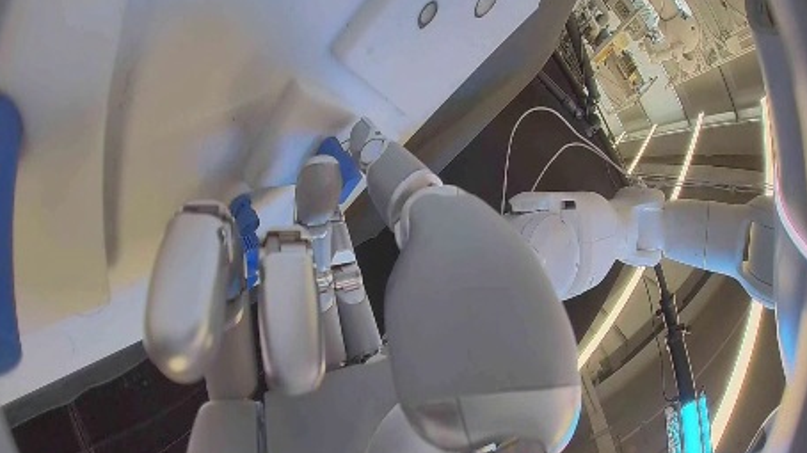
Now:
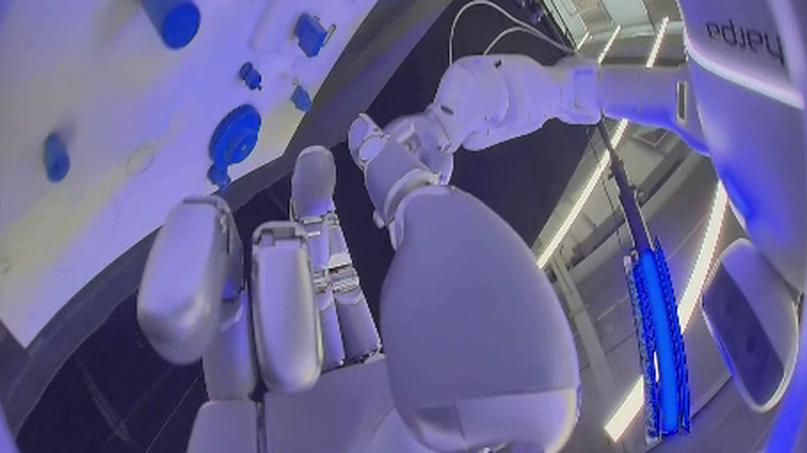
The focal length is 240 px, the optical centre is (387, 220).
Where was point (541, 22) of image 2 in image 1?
[596, 135]
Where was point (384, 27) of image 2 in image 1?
[436, 138]
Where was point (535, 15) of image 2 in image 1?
[592, 128]
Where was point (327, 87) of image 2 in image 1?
[362, 200]
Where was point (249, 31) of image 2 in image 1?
[239, 158]
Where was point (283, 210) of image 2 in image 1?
hidden
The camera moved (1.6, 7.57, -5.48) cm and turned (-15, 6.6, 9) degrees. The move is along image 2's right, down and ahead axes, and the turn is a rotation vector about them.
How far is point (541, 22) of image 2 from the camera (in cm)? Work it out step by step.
Same point in image 1: (596, 135)
Lens distortion: too large to triangulate
Depth by eye ~ 54.9 cm
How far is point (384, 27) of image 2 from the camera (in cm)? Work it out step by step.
Same point in image 1: (436, 138)
Lens distortion: too large to triangulate
Depth by eye ~ 35.3 cm
